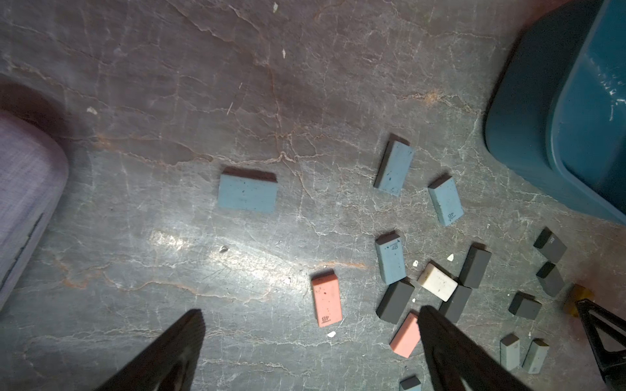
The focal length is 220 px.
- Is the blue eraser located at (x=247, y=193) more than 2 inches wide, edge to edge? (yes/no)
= No
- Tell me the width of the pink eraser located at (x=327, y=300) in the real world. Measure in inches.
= 1
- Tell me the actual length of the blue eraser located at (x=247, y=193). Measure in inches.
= 2
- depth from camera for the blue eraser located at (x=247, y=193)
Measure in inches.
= 7
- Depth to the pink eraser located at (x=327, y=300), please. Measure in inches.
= 8
